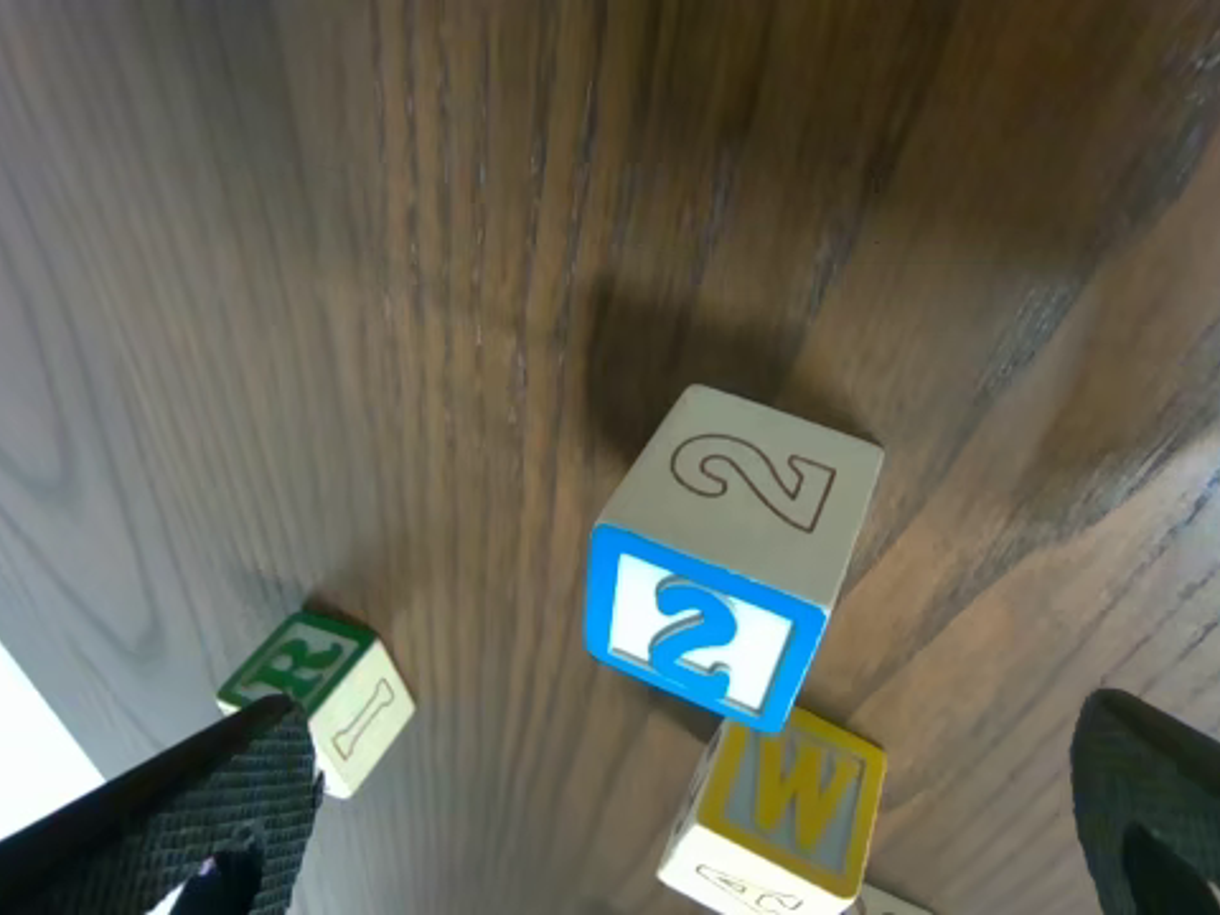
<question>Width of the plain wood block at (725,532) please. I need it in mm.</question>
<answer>29 mm, roughly.</answer>
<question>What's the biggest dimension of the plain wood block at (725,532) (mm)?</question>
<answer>My estimate is 40 mm.</answer>
